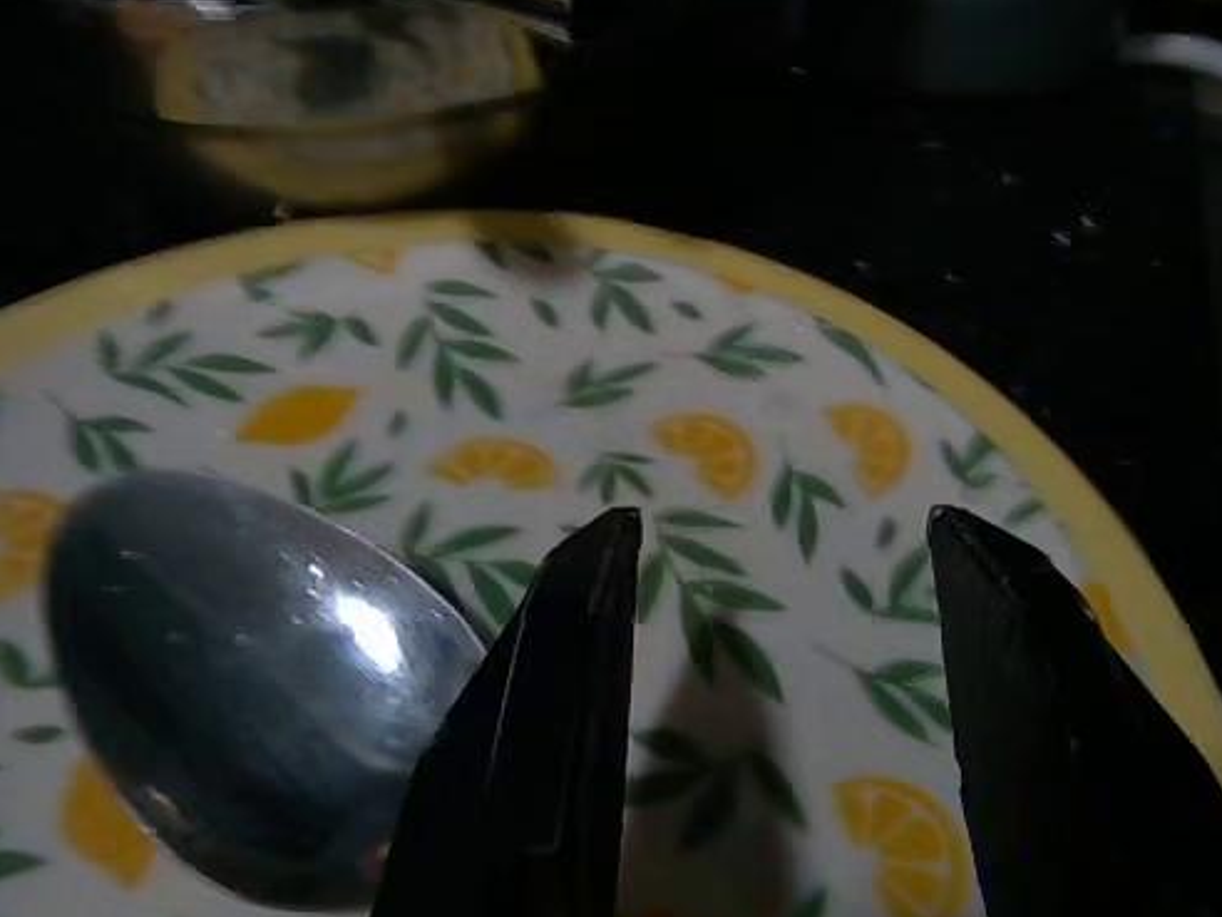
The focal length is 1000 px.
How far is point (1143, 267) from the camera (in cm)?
25.1
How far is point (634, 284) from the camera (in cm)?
19.2
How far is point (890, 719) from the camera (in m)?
0.135
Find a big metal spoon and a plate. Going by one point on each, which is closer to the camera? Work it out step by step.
Big metal spoon: at (257, 672), depth ≈ 12.3 cm
Plate: at (738, 388), depth ≈ 17.8 cm
Compare the depths: 12.3 < 17.8
Closer: big metal spoon
